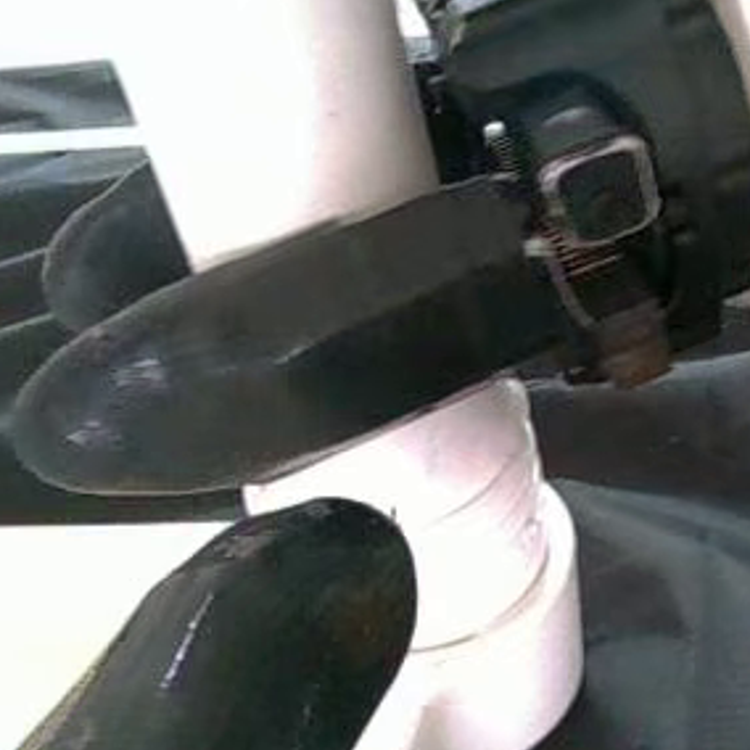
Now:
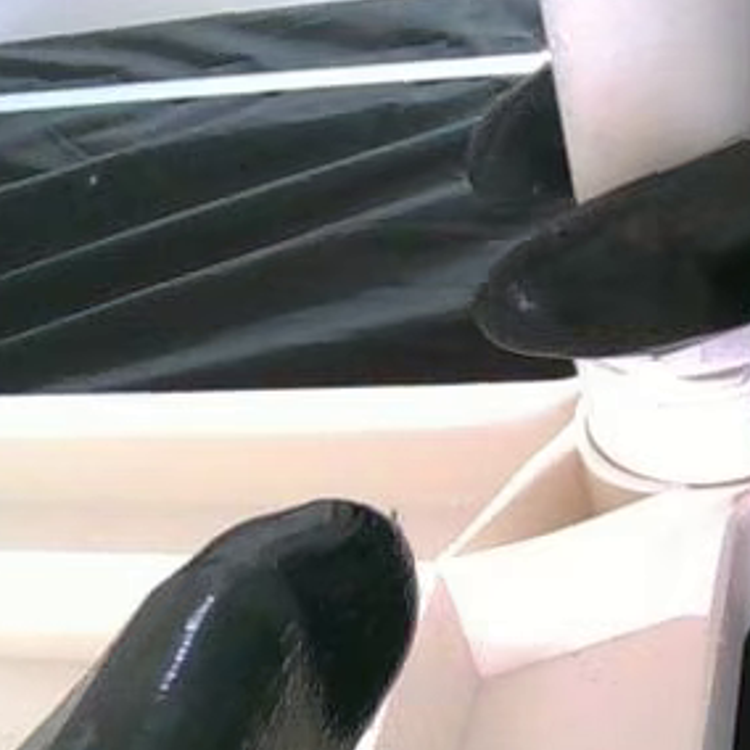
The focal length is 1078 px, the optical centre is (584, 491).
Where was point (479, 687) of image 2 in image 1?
out of view
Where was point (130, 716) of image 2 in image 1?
on the gripper
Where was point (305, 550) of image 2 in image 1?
on the gripper
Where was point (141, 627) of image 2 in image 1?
on the gripper
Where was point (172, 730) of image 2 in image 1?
on the gripper
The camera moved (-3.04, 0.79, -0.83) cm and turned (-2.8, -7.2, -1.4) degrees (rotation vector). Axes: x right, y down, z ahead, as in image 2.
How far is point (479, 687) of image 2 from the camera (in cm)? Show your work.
In image 1: out of view, so can't triangulate
Estimated depth ≈ 23.5 cm
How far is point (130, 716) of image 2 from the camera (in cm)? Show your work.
In image 1: it moves with the camera, so can't triangulate
Estimated depth ≈ 6.3 cm
